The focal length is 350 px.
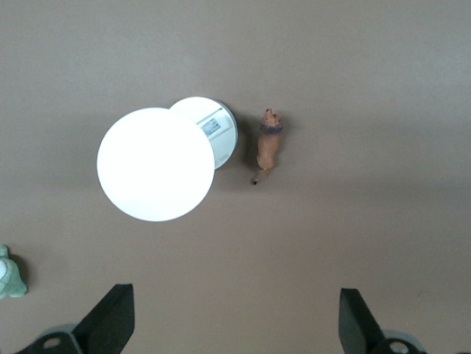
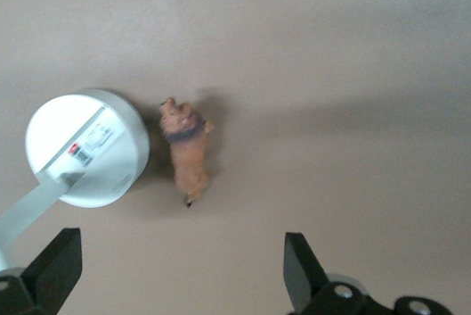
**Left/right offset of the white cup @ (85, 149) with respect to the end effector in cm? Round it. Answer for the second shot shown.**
11 cm left

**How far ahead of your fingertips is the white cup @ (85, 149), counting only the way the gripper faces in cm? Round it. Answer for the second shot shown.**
19 cm

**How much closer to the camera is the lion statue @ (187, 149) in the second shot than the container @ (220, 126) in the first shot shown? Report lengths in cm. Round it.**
25 cm

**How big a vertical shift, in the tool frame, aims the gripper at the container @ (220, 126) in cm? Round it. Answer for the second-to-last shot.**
10 cm up

